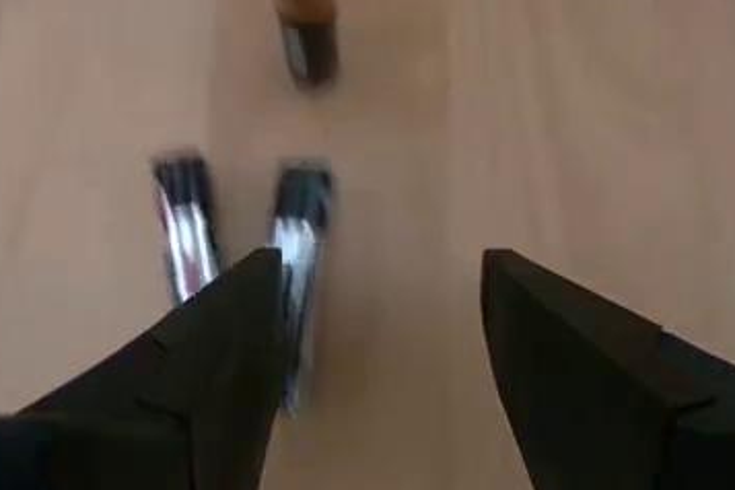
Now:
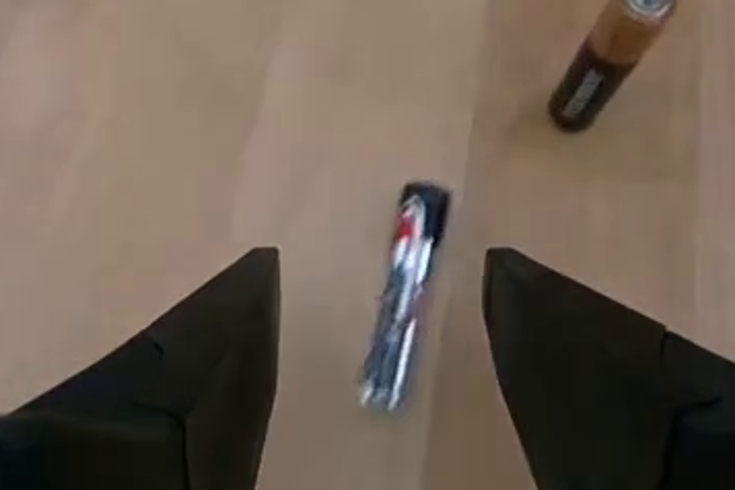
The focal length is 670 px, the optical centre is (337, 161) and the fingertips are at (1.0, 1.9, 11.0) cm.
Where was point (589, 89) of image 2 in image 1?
[298, 48]
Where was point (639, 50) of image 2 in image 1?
[326, 3]
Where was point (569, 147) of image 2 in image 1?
[314, 97]
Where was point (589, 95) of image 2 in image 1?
[302, 52]
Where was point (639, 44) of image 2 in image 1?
out of view
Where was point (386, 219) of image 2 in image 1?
[145, 198]
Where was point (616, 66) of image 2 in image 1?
[313, 23]
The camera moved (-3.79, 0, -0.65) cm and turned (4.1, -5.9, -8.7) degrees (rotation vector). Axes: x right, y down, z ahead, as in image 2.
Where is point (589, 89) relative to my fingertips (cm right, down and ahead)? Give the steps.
Same point in image 1: (298, 48)
Lens distortion: small
With the camera's turn undone = (298, 48) rotated by (-4.1, 5.9, 8.7) degrees = (381, 97)
Disparity in x = 381 - 589 = -208 px
Pixels from centre = 381 - 337 = 44 px
Depth = (focal length * move right - pixels from centre * move ahead) / disparity = (670 * (-3.79) - 44 * (-0.65)) / (-208) = (-2539.3 - (-28.6)) / (-208) = -2510.7 / (-208) = 12.1 cm
Right of the camera = (x - centre x) * depth / focal length = (589 - 337) * 12.1 / 670 = 4.6 cm
Down from the camera = (y - centre y) * depth / focal length = (89 - 161) * 12.1 / 670 = -1.3 cm
Offset = (right, down, depth) - fingertips = (4.6, -1.3, 12.1) - (1.0, 1.9, 11.0) = (3.6, -3.2, 1.1) cm
Between the fingers? no
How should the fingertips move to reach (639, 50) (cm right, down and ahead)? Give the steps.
Same point in image 1: (326, 3)
Lens distortion: small
With the camera's turn undone = (326, 3) rotated by (-4.1, 5.9, 8.7) degrees = (415, 57)
Disparity in x = 415 - 639 = -224 px
Pixels from centre = 415 - 337 = 78 px
Depth = (focal length * move right - pixels from centre * move ahead) / disparity = (670 * (-3.79) - 78 * (-0.65)) / (-224) = (-2539.3 - (-50.7)) / (-224) = -2488.6 / (-224) = 11.1 cm
Right of the camera = (x - centre x) * depth / focal length = (639 - 337) * 11.1 / 670 = 5.0 cm
Down from the camera = (y - centre y) * depth / focal length = (50 - 161) * 11.1 / 670 = -1.8 cm
Offset = (right, down, depth) - fingertips = (5.0, -1.8, 11.1) - (1.0, 1.9, 11.0) = (4.0, -3.7, 0.1) cm
Between the fingers? no
